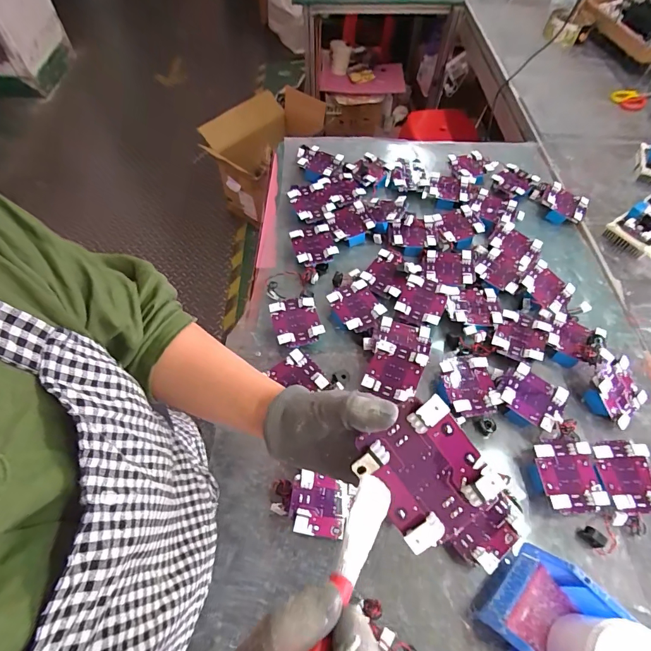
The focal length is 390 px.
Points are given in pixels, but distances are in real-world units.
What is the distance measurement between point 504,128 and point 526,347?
946 millimetres

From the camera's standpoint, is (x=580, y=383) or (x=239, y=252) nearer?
(x=580, y=383)

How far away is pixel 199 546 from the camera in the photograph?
0.330 metres

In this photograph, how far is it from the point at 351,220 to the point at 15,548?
2.461 ft

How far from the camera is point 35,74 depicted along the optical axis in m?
2.079

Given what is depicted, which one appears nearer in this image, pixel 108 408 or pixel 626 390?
pixel 108 408

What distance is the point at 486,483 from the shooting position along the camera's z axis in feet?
0.926

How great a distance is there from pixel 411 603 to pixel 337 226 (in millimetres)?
650

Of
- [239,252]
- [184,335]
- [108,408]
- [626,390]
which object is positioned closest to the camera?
[108,408]

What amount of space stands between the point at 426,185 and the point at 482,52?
0.972 meters

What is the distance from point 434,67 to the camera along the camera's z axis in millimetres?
1812

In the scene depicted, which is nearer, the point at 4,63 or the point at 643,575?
the point at 643,575

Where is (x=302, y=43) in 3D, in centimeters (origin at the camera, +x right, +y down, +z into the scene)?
(-14.3, -175.1, 242.8)

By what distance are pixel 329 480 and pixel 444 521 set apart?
0.275m

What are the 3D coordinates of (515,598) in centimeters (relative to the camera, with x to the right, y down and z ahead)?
(22.8, 32.8, 46.9)

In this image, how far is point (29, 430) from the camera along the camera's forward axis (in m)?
0.202

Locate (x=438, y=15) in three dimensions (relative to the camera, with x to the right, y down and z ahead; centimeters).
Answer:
(45.7, -125.5, 158.1)

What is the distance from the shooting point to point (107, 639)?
0.707 feet

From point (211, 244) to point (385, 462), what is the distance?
1758mm

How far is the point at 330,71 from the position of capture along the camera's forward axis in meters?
1.962

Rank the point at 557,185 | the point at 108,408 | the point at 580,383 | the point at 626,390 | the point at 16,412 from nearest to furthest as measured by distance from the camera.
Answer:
the point at 16,412, the point at 108,408, the point at 626,390, the point at 580,383, the point at 557,185

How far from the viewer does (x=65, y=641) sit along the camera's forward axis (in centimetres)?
18.9

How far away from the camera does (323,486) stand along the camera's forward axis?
1.757 feet
